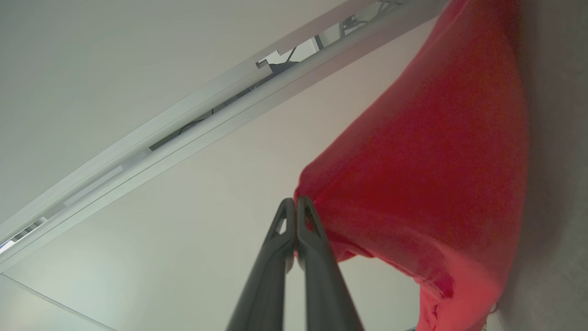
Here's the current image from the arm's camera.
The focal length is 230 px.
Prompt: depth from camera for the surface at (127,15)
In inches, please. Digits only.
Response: 10.3

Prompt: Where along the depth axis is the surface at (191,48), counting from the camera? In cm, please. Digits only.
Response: 29.2

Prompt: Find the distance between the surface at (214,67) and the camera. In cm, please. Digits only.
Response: 30.9

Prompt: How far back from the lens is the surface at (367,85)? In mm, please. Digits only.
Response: 343

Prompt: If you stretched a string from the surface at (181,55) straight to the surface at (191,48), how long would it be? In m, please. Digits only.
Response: 0.017

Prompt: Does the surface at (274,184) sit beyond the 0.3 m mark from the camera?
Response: Yes

